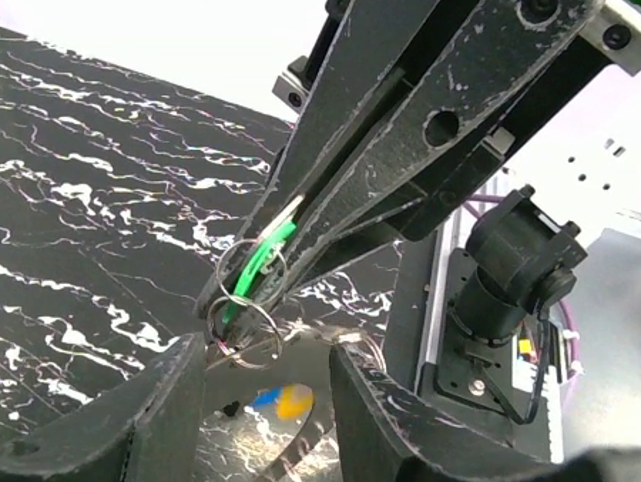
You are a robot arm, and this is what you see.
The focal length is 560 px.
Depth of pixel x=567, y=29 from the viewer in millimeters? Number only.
128
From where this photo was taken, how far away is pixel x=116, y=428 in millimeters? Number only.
79
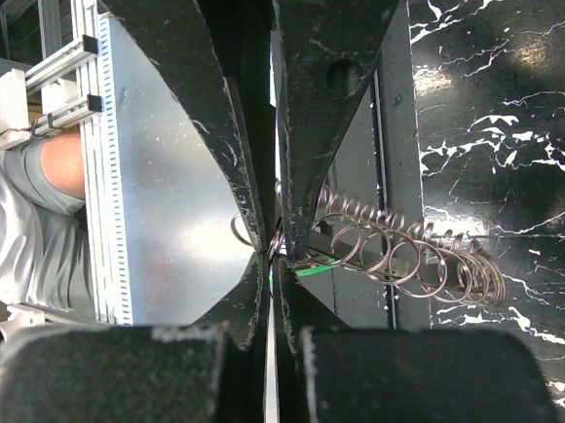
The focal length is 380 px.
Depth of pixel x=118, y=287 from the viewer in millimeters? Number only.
691
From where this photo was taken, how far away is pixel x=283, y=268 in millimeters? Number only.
120
